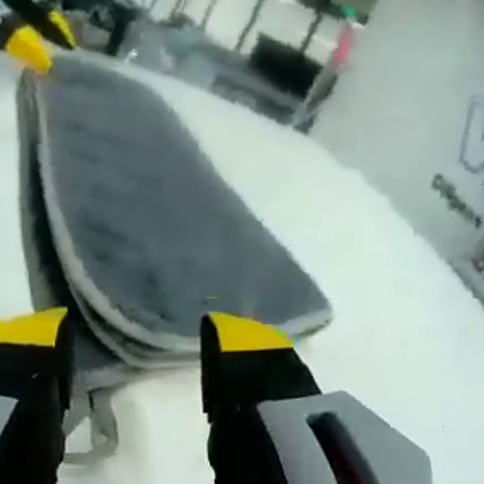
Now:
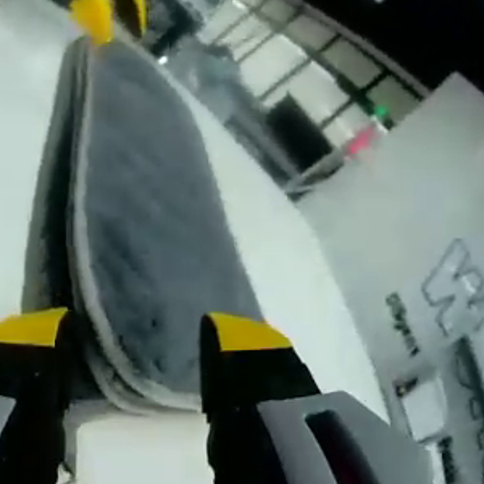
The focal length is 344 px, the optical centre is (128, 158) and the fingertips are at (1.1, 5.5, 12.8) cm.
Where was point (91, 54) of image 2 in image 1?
[36, 81]
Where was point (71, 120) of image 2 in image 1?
[33, 142]
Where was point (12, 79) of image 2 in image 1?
out of view
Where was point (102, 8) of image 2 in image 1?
[30, 41]
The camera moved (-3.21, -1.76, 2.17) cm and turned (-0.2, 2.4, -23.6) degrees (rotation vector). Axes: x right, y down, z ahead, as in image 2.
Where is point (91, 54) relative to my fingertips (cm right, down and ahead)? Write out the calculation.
Match in image 1: (36, 81)
Lens distortion: small
With the camera's turn undone = (36, 81) rotated by (0.2, -2.4, 23.6) degrees = (60, 45)
Shift in x = 60 - 91 = -31 px
Pixels from centre = 60 - 128 = -68 px
Depth = (focal length × move right - pixels from centre × move ahead) / shift = (344 × (-3.21) - (-68) × 2.17) / (-31) = (-1104.24 - (-147.56)) / (-31) = -956.68 / (-31) = 30.9 cm
Right of the camera ≈ -3.5 cm
Down from the camera ≈ -9.7 cm
From the fingertips = (right, down, depth) - fingertips = (-3.5, -9.7, 30.9) - (1.1, 5.5, 12.8) = (-4.6, -15.2, 18.1) cm
Between the fingers? no
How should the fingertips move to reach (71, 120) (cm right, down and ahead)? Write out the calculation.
Match in image 1: (33, 142)
Lens distortion: small
With the camera's turn undone = (33, 142) rotated by (0.2, -2.4, 23.6) degrees = (33, 101)
Shift in x = 33 - 71 = -38 px
Pixels from centre = 33 - 128 = -95 px
Depth = (focal length × move right - pixels from centre × move ahead) / shift = (344 × (-3.21) - (-95) × 2.17) / (-38) = (-1104.24 - (-206.15)) / (-38) = -898.09 / (-38) = 23.6 cm
Right of the camera = (x - centre x) × depth / focal length = (71 - 128) × 23.6 / 344 = -3.9 cm
Down from the camera = (y - centre y) × depth / focal length = (120 - 158) × 23.6 / 344 = -2.6 cm
From the fingertips = (right, down, depth) - fingertips = (-3.9, -2.6, 23.6) - (1.1, 5.5, 12.8) = (-5.0, -8.1, 10.8) cm
Between the fingers? no
